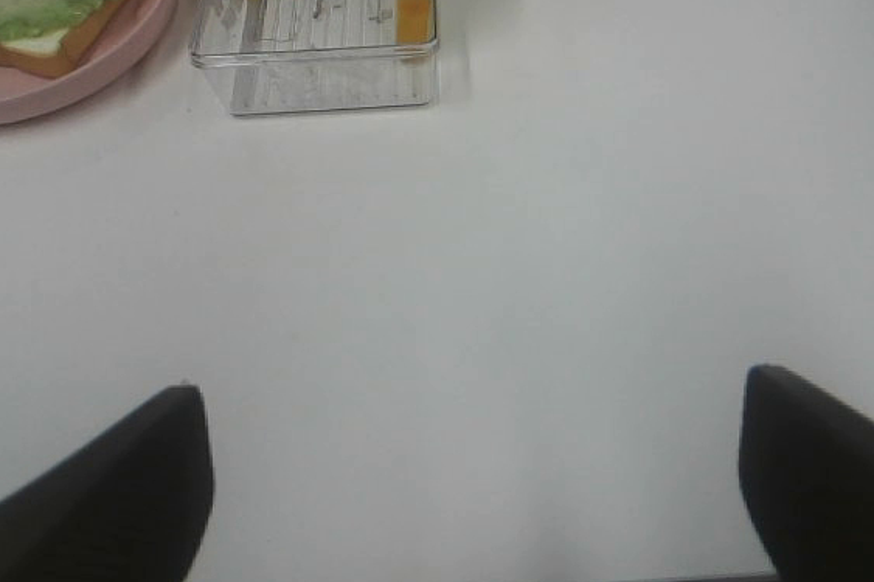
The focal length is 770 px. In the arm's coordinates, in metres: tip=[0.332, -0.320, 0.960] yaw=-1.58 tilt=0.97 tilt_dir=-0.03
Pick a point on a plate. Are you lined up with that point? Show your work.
Plate: pixel (5, 93)
Going straight down, the gripper lands: below the image
Offset right in the image ≈ -0.251 m
Offset up in the image ≈ 0.281 m
Image right, in the arm's axes = (cos(yaw), sin(yaw)) = (cos(-1.58), sin(-1.58)) = (-0.009, -1.000)
Image up, in the arm's axes = (-sin(yaw), cos(yaw)) = (1.000, -0.009)
Move = offset right × image right + offset up × image up = -0.251 × (-0.009, -1.000) + 0.281 × (1.000, -0.009) = (0.283, 0.248) m
Target = tip + move = (0.332, -0.320) + (0.283, 0.248) = (0.615, -0.072) m
Distance to move = √(0.283² + 0.248²) = 0.376 m
Lined up (within 0.02 m)? 0.376 ≥ 0.02, so no
